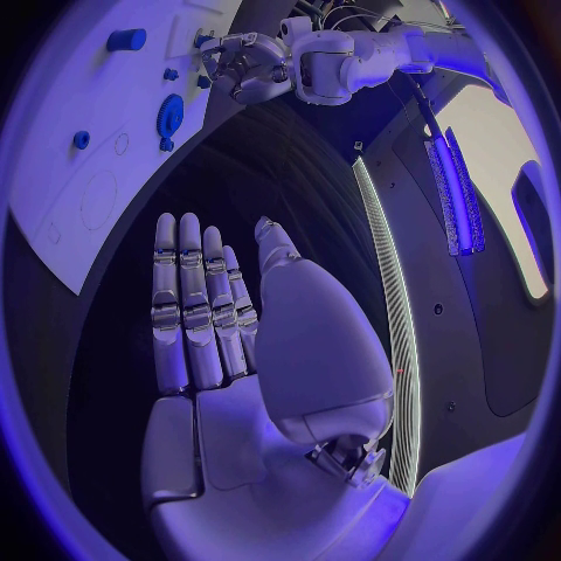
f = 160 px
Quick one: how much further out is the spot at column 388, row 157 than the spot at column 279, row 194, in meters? 0.95
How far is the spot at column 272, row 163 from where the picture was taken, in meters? 0.87
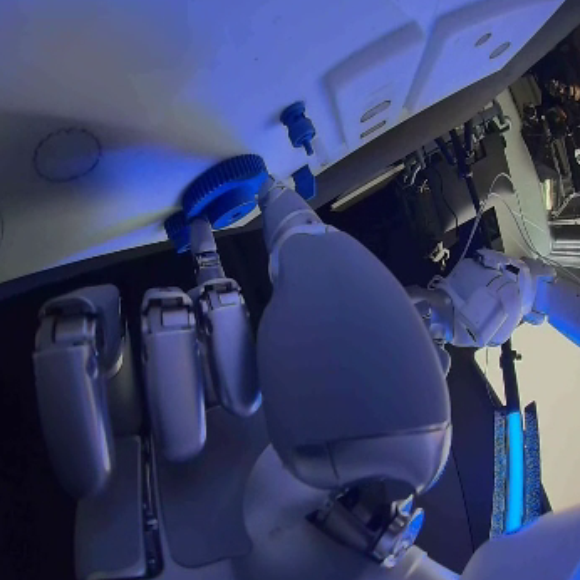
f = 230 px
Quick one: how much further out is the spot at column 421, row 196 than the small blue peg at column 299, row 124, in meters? 1.86
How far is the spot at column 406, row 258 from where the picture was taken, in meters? 2.35
